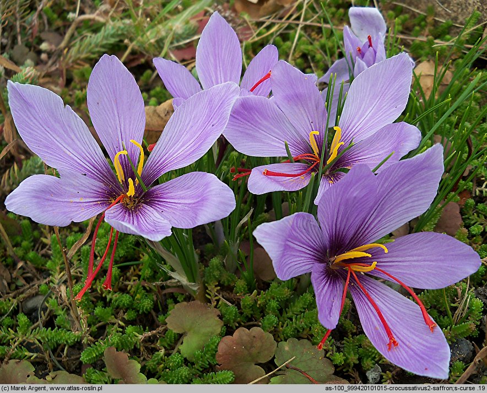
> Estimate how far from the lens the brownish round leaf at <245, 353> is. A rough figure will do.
About 23 cm.
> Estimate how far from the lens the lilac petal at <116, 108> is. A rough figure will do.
About 21 cm.
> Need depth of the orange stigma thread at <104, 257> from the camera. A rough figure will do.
About 20 cm.
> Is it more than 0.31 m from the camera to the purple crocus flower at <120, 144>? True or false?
False.
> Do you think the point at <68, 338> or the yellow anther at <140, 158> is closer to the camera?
The yellow anther at <140, 158>.
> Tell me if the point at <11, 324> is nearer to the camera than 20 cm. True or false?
False.
